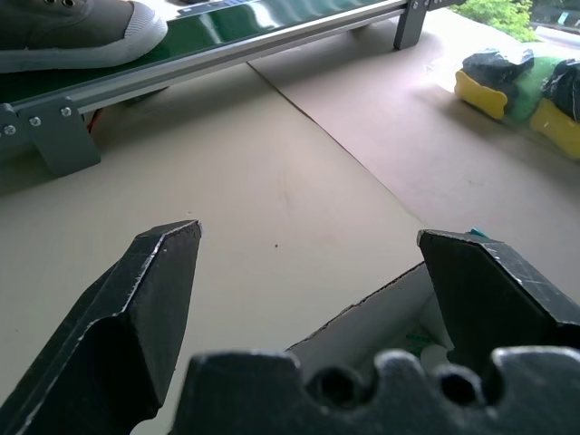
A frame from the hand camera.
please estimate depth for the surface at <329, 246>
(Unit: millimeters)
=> 266 millimeters
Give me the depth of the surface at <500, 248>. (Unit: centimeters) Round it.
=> 7 centimeters
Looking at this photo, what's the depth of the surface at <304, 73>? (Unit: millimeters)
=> 438 millimeters
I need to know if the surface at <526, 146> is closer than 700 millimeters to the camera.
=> yes
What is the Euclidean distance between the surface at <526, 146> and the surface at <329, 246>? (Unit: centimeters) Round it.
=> 24 centimeters
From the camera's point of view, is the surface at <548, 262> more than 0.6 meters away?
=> no
